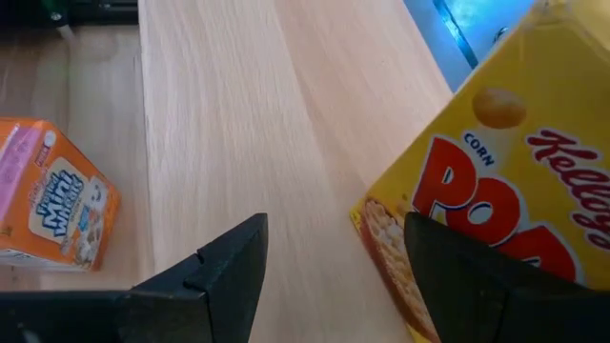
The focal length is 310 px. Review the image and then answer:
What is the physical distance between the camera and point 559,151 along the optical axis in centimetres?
6.8

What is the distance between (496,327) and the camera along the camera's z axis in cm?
6.1

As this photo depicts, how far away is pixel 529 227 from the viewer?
0.252 feet

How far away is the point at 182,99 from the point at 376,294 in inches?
5.73

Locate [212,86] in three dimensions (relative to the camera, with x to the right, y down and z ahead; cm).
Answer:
(-5.8, -5.0, 18.1)

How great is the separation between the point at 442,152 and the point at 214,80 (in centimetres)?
14.0

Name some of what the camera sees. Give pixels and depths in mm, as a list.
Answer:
- shelf (238, 124): 173 mm
- yellow cereal box (516, 181): 77 mm

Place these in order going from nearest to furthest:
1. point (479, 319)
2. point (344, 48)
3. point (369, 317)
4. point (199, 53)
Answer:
point (479, 319)
point (369, 317)
point (199, 53)
point (344, 48)

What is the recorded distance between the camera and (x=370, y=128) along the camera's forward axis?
0.188 metres

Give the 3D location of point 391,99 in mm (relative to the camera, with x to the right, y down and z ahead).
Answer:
(51, -47, 201)

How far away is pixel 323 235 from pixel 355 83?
10.3 centimetres

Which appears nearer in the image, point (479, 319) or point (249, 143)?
point (479, 319)

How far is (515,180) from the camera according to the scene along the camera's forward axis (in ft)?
0.254

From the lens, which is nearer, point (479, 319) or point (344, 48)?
point (479, 319)

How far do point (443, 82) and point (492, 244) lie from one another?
161 mm

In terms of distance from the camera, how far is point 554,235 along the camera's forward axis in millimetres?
72

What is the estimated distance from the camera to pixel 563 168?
6.8cm

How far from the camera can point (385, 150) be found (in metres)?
0.184
